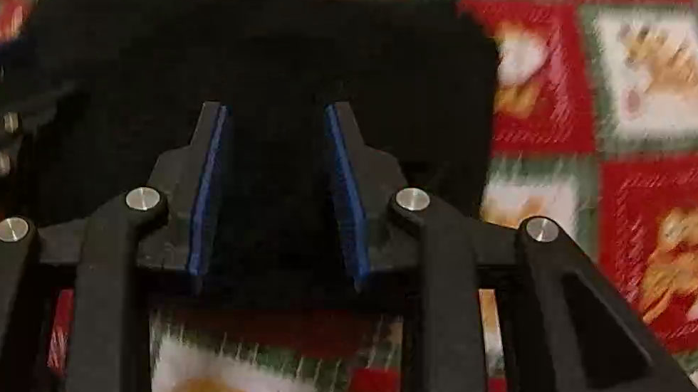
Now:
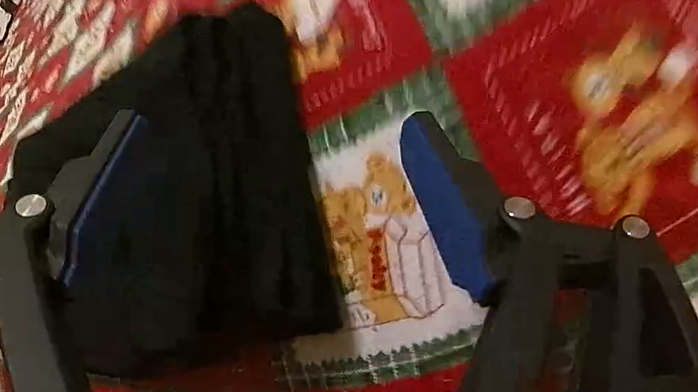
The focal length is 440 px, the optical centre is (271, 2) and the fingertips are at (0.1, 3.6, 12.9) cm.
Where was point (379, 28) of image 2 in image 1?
[566, 109]
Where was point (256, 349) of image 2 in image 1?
[348, 319]
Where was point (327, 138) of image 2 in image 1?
[504, 168]
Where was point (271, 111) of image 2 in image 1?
[463, 117]
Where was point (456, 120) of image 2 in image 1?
[595, 206]
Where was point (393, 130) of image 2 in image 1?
[553, 189]
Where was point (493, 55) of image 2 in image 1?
[630, 177]
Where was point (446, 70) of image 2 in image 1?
[601, 168]
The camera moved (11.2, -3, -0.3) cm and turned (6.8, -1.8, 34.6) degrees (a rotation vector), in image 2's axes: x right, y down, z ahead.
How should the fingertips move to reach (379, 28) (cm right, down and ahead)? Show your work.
Same point in image 1: (566, 109)
Lens distortion: too large to triangulate
Depth by eye ≈ 16.4 cm
Right of the camera = (x − centre x) × depth ÷ focal length = (379 − 271) × 16.4 ÷ 440 = 4.0 cm
Down from the camera = (y − centre y) × depth ÷ focal length = (28 − 2) × 16.4 ÷ 440 = 1.0 cm
Offset = (right, down, depth) − fingertips = (4.0, 1.0, 16.4) − (0.1, 3.6, 12.9) = (3.9, -2.6, 3.5) cm
Would the fingertips close on that exact spot? no
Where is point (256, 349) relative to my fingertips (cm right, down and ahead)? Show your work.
Same point in image 1: (348, 319)
Lens distortion: too large to triangulate
Depth by eye ≈ 12.6 cm
Right of the camera ≈ -0.6 cm
Down from the camera ≈ 13.0 cm
Offset = (right, down, depth) − fingertips = (-0.6, 13.0, 12.6) − (0.1, 3.6, 12.9) = (-0.7, 9.4, -0.3) cm
Would the fingertips close on that exact spot? no
